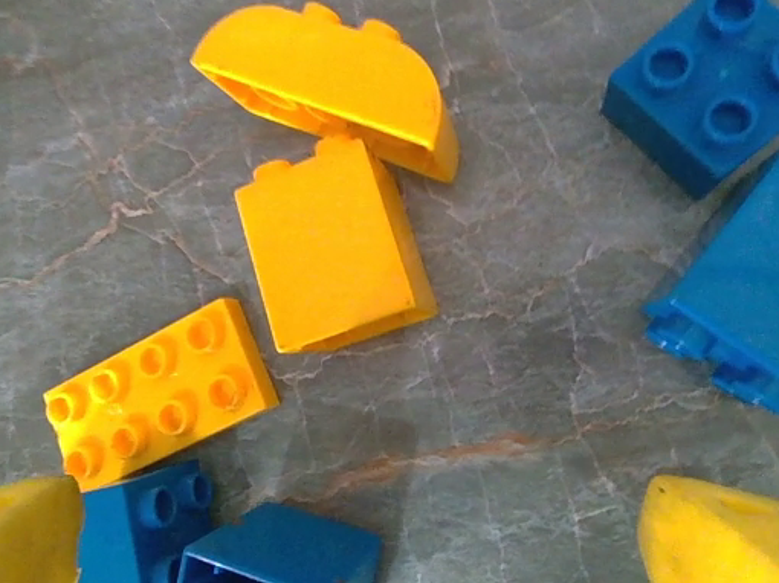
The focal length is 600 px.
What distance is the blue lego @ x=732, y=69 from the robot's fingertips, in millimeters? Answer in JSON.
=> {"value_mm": 110}
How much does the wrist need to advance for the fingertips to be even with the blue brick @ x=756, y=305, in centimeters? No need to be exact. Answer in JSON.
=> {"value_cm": 2}
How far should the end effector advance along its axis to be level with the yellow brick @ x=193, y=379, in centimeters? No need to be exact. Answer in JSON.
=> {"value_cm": 6}
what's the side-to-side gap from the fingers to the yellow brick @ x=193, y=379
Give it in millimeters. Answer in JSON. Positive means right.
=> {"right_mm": -44}
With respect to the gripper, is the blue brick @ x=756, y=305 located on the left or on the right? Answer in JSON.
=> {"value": "right"}
